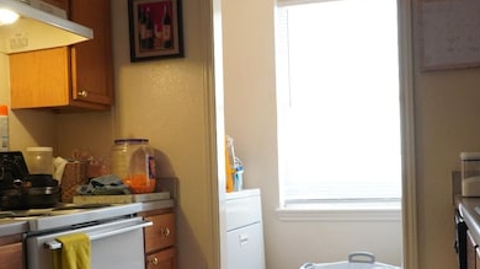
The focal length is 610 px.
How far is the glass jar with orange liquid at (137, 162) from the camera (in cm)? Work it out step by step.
Edge pixels: (134, 137), (134, 193)
True size ≈ 25.9 cm
Size in the image = 193 - 137 = 56 px
Depth = focal length · true size / size in the image = 610 · 25.9 / 56 = 282.1 cm
